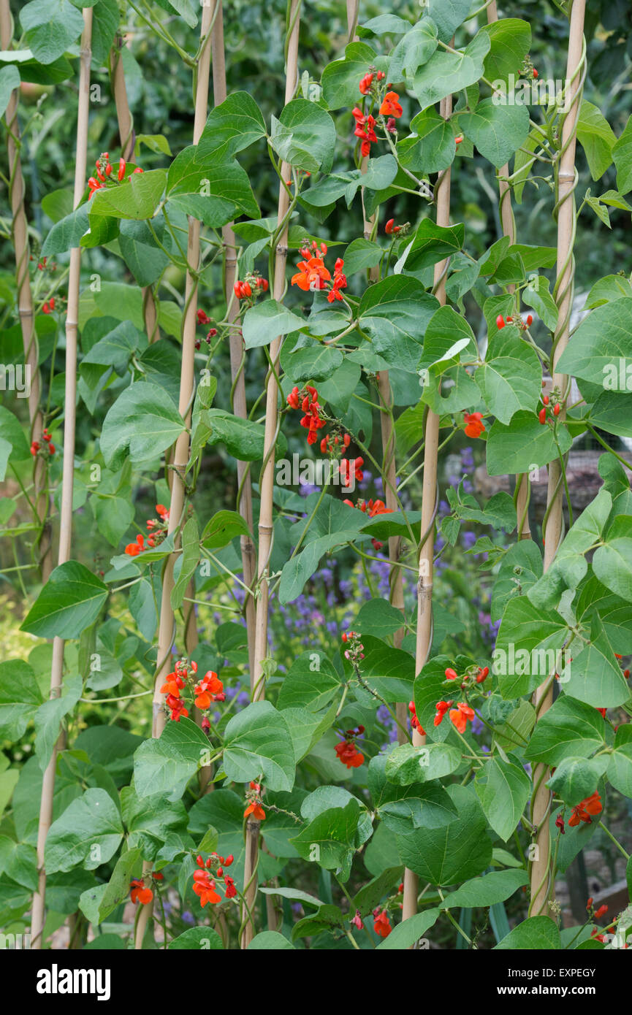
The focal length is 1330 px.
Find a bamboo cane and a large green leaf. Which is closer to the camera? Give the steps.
Bamboo cane: pixel (67, 455), depth ≈ 203.5 cm
Large green leaf: pixel (259, 747), depth ≈ 174.5 cm
Depths: 174.5 < 203.5
Answer: large green leaf
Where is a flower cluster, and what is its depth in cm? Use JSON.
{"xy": [177, 687], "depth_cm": 179.5}
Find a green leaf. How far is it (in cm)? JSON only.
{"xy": [527, 647], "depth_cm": 160.9}
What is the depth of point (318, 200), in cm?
182.0
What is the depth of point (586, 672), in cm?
158.1
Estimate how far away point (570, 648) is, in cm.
162.3
